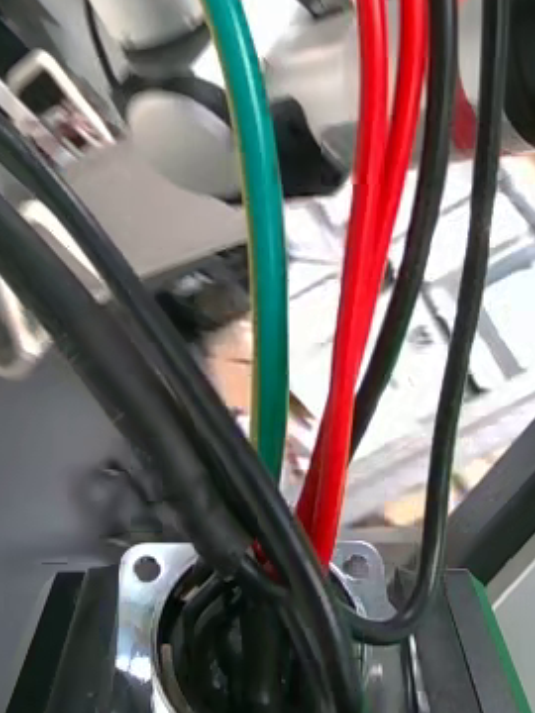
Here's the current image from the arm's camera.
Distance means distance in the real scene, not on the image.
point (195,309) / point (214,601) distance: 275 cm
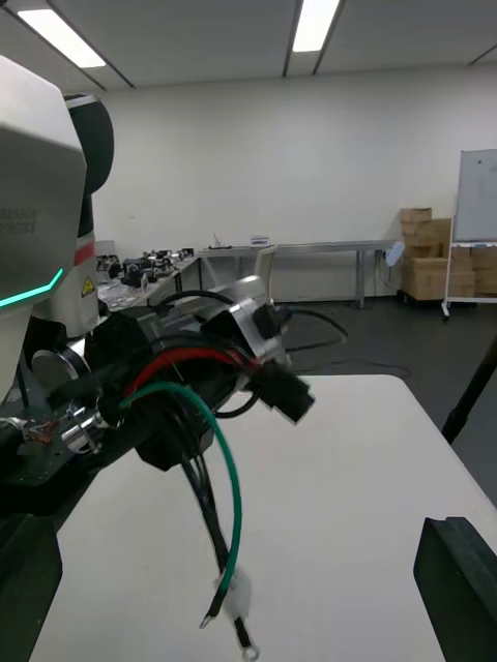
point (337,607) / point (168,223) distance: 477 cm
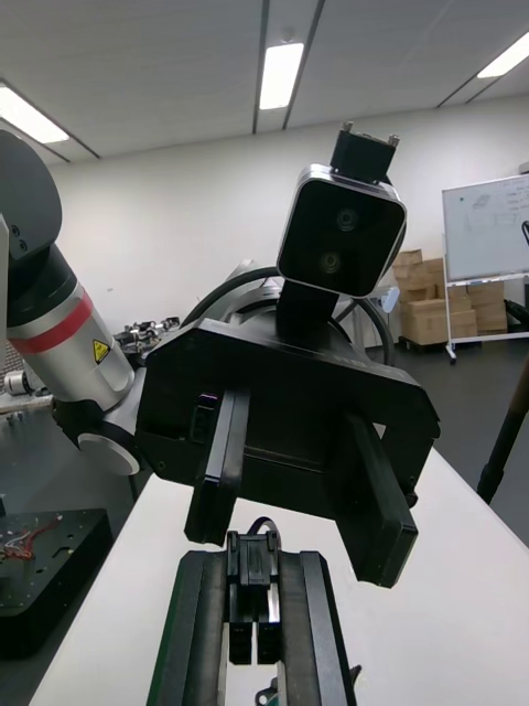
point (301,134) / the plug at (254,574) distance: 518 cm
